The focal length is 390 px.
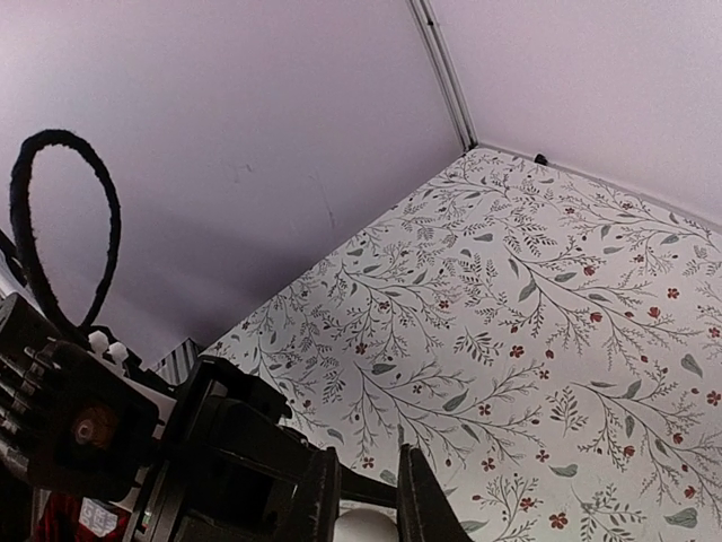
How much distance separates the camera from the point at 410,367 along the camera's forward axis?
462mm

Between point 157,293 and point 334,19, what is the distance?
588mm

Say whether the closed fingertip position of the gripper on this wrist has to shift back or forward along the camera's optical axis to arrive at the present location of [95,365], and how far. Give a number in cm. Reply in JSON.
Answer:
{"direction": "back", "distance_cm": 2.0}

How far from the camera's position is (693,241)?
0.383 m

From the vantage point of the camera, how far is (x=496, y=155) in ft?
2.344

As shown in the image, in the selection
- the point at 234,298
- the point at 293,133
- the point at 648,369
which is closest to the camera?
the point at 648,369

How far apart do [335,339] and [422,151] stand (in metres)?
0.457

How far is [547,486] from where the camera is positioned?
0.292 metres

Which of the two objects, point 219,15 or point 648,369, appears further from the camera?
point 219,15

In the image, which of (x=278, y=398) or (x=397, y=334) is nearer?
(x=278, y=398)

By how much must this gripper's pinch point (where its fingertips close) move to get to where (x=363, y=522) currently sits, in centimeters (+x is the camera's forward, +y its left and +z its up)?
(0.8, 0.1, -2.5)

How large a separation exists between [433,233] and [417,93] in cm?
31.6

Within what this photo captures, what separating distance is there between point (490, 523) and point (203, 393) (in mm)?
301

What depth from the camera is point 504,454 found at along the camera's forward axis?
1.098 ft

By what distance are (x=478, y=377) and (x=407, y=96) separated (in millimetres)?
562

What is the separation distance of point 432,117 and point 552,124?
26.4cm

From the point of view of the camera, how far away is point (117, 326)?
62.5 centimetres

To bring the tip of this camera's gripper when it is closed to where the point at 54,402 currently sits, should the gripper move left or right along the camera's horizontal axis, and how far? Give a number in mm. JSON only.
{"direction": "left", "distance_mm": 67}

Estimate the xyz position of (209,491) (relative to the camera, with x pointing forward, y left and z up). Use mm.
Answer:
(116, 56, -81)

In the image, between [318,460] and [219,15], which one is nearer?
[318,460]

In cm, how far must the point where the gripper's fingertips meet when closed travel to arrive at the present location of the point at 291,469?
3.6

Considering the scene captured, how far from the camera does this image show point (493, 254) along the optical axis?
0.535m

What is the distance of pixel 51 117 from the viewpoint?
0.429 metres

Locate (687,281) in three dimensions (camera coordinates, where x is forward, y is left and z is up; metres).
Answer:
(0.354, -0.398, -0.016)

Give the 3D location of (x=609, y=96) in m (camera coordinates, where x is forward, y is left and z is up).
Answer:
(0.445, -0.362, 0.252)

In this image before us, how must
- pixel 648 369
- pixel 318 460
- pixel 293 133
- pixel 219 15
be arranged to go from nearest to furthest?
pixel 318 460 → pixel 648 369 → pixel 219 15 → pixel 293 133

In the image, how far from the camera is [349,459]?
0.403m
